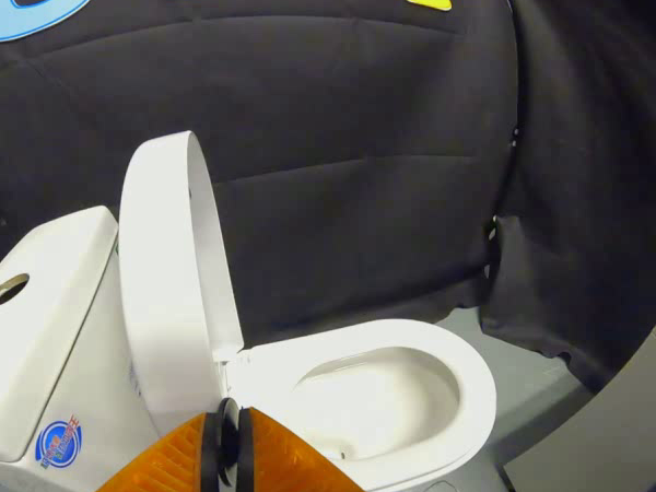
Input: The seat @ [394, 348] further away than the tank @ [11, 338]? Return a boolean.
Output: true
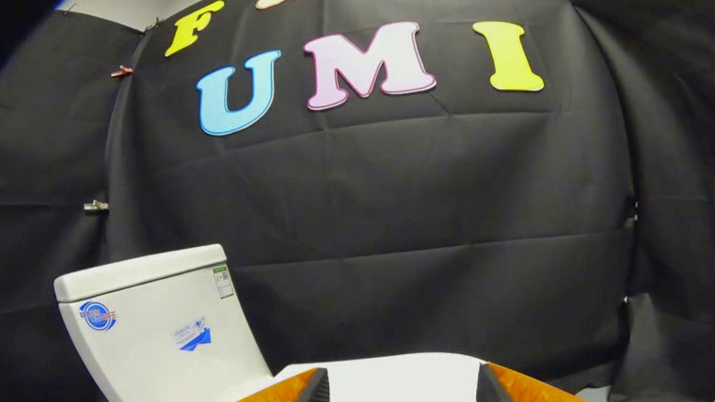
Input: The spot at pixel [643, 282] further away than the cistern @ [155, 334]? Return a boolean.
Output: true
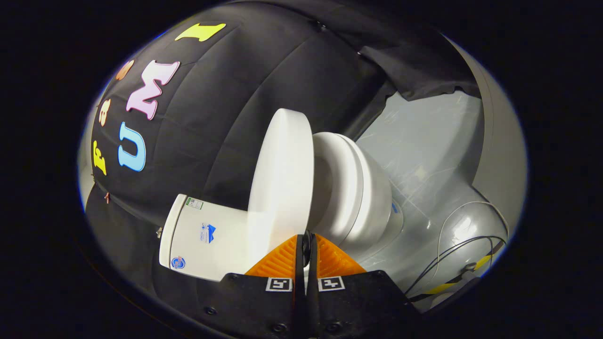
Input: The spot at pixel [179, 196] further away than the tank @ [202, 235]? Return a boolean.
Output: true
